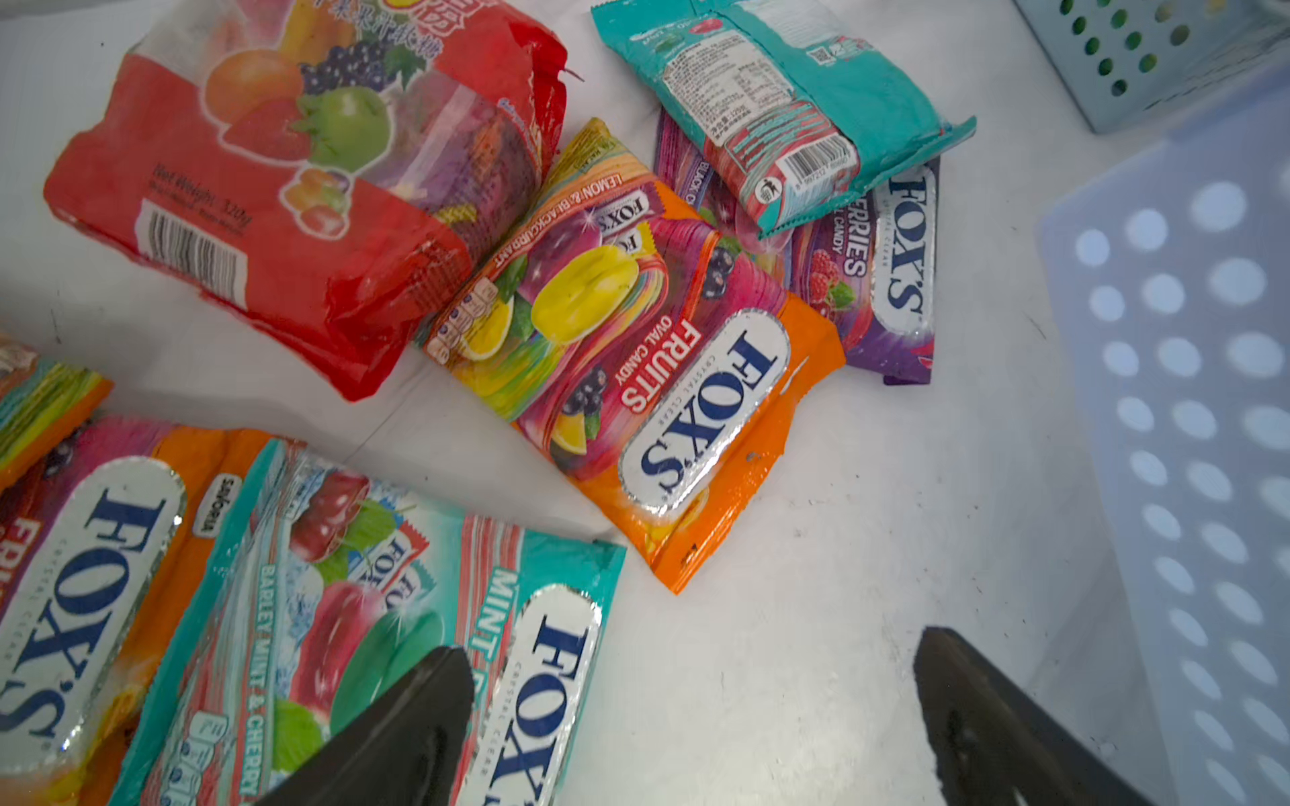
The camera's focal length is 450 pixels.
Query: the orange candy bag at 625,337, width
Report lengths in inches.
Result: approximately 5.7 in
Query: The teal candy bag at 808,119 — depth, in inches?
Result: approximately 7.4 in
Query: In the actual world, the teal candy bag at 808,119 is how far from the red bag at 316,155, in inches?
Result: approximately 7.4 in
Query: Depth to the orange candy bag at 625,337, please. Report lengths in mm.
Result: approximately 183 mm
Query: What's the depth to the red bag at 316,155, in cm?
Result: approximately 15.9 cm
